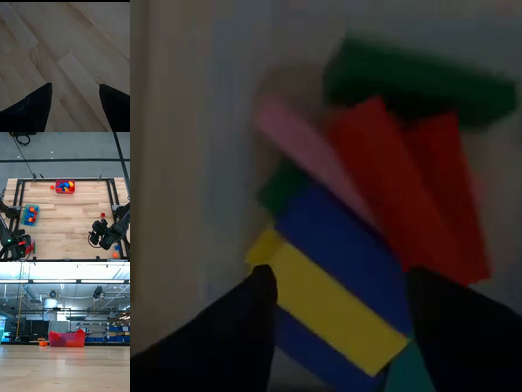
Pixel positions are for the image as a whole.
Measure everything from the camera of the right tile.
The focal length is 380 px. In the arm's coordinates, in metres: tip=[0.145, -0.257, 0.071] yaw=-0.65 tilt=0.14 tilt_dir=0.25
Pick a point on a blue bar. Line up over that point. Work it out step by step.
Blue bar: pixel (344, 240)
Where the gripper would land: (326, 235)
Offset right in the image: about 0.007 m
Offset up in the image: about -0.002 m
Image right, in the arm's axes = (cos(yaw), sin(yaw)) = (cos(-0.65), sin(-0.65)) = (0.796, -0.605)
Image up, in the arm's axes = (-sin(yaw), cos(yaw)) = (0.605, 0.796)
Move = offset right * image right + offset up * image up = 0.007 * (0.796, -0.605) + (-0.002) * (0.605, 0.796) = (0.004, -0.006) m
Target = tip + move = (0.145, -0.257) + (0.004, -0.006) = (0.149, -0.263) m
Distance to move = sqrt(0.004^2 + (-0.006)^2) = 0.007 m
Lined up before the move (within 0.02 m)? 0.007 < 0.02, so yes
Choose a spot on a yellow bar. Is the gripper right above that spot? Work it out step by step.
Yellow bar: pixel (326, 306)
Where the gripper would land: (326, 235)
Offset right in the image: about 0.001 m
Offset up in the image: about -0.032 m
Image right, in the arm's axes = (cos(yaw), sin(yaw)) = (cos(-0.65), sin(-0.65)) = (0.796, -0.605)
Image up, in the arm's axes = (-sin(yaw), cos(yaw)) = (0.605, 0.796)
Move = offset right * image right + offset up * image up = 0.001 * (0.796, -0.605) + (-0.032) * (0.605, 0.796) = (-0.019, -0.026) m
Target = tip + move = (0.145, -0.257) + (-0.019, -0.026) = (0.126, -0.283) m
Distance to move = sqrt((-0.019)^2 + (-0.026)^2) = 0.032 m
Lined up (within 0.02 m)? 0.032 >= 0.02, so no
